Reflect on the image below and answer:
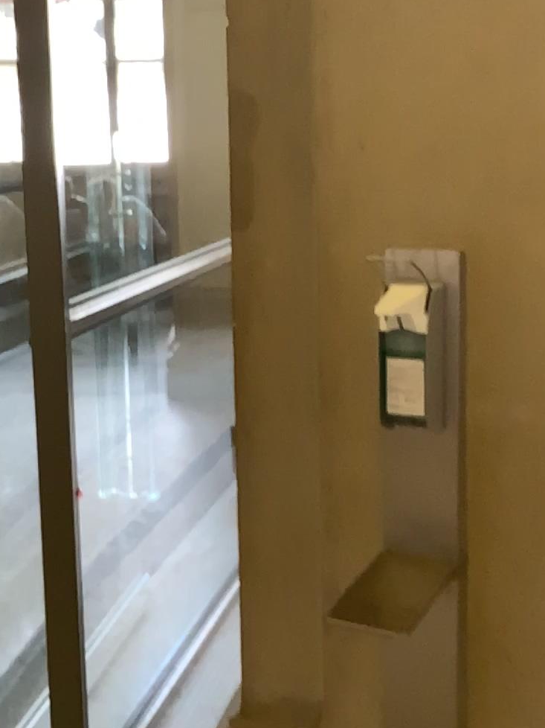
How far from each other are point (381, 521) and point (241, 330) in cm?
63

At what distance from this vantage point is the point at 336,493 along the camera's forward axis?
2.36m

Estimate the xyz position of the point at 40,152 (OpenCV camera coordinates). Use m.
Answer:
(-0.48, -0.44, 2.46)

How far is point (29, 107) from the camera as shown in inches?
95.9

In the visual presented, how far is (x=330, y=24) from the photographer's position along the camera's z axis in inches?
84.5

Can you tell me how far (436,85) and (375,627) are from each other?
92 cm

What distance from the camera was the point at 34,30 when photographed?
238 cm

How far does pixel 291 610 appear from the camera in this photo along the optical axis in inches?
102

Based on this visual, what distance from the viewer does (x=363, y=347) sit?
215 centimetres

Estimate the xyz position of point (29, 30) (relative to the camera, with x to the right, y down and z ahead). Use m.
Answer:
(-0.49, -0.67, 2.36)

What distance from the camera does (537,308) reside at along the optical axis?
2070mm

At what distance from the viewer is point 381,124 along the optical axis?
7.03ft

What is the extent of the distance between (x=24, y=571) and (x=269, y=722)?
1.72 metres

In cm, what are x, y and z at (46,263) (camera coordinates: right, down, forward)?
(-48, -21, 250)

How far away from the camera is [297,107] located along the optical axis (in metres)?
2.37

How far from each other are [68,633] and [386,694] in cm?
85
